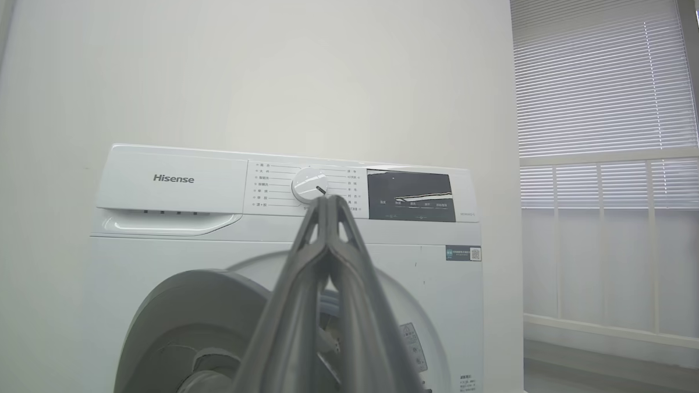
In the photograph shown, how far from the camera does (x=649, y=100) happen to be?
5.013 feet

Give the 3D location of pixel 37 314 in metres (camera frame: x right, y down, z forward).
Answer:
(-0.947, 0.361, 0.803)

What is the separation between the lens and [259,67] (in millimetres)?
995

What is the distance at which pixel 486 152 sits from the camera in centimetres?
120.3

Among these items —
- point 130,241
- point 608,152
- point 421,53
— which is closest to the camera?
point 130,241

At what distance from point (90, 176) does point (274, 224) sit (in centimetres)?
83.6

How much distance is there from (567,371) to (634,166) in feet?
3.749

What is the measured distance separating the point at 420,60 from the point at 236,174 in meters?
0.995

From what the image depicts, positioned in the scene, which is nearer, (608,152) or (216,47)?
(216,47)

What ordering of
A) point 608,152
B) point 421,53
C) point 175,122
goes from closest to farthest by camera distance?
point 175,122 → point 421,53 → point 608,152

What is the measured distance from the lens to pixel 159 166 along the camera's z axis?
0.411m

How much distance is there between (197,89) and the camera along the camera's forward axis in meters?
0.945

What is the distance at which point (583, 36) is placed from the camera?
66.68 inches

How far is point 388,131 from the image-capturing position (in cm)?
110.1

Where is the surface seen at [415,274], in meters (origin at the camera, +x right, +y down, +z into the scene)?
(0.105, 0.124, 0.466)

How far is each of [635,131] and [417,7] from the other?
1.437 meters

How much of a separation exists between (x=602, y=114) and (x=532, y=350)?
1407 mm

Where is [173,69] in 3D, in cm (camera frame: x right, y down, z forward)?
(-60.4, -43.4, 93.0)

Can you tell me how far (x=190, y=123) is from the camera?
3.076ft

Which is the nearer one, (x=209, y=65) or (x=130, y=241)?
(x=130, y=241)

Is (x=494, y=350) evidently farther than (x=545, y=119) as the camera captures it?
No

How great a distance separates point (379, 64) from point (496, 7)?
659 mm

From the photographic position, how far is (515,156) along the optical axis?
1.239m
